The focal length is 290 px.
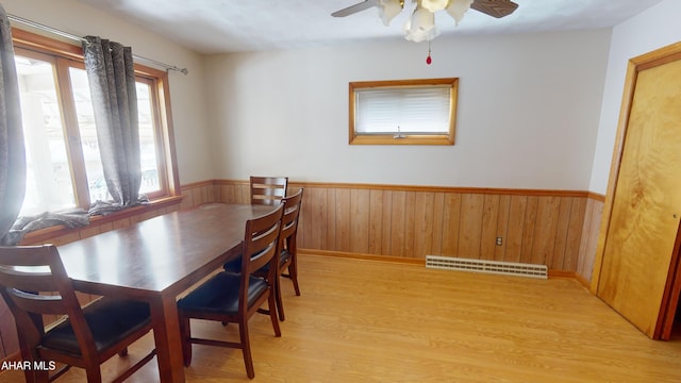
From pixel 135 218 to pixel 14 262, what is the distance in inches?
60.5

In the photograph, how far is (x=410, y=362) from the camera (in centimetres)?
176

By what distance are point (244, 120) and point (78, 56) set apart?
58.9 inches

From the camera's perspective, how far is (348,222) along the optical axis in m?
3.27

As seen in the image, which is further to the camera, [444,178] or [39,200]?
[444,178]

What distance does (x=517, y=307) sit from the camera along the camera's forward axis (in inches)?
91.3

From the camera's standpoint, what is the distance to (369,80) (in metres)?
2.97

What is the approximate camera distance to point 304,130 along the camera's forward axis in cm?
322

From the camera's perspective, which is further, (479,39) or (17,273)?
(479,39)

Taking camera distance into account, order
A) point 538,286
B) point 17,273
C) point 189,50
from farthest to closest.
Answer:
point 189,50 > point 538,286 > point 17,273

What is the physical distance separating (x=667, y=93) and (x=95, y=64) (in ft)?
13.0

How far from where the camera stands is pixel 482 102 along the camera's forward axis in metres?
2.77

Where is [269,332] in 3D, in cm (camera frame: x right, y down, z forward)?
(-50, 99, 204)

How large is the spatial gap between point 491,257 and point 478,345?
129cm

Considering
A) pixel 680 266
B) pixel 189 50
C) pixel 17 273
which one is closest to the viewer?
pixel 17 273

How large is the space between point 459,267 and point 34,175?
354 centimetres

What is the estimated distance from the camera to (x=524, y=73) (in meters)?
2.67

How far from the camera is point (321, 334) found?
2018 millimetres

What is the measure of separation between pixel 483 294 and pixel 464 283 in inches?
8.2

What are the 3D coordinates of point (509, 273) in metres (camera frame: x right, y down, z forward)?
(1.67, 0.82, 2.87)

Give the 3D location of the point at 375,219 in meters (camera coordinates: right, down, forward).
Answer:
(0.38, 0.31, 3.20)

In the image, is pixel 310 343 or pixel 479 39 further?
pixel 479 39

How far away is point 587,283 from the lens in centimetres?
260
